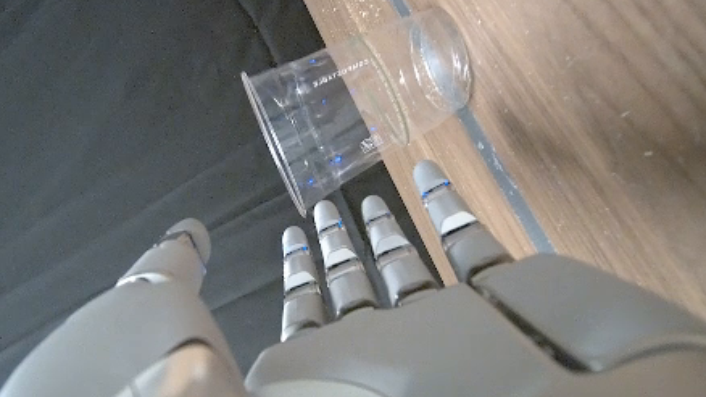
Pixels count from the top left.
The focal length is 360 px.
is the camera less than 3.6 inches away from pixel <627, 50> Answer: no
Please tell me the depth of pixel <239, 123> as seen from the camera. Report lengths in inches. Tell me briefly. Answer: Approximately 22.6 inches.
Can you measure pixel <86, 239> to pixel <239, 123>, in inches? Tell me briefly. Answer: Somewhere around 12.1 inches.
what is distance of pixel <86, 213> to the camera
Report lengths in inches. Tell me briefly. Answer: About 21.3 inches from the camera.
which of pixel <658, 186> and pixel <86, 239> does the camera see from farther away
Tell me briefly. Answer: I think pixel <86, 239>.
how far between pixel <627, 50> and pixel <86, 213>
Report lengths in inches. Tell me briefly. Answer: Close to 26.6 inches.
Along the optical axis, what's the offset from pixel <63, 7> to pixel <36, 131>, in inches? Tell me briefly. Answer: Looks like -3.9 inches.
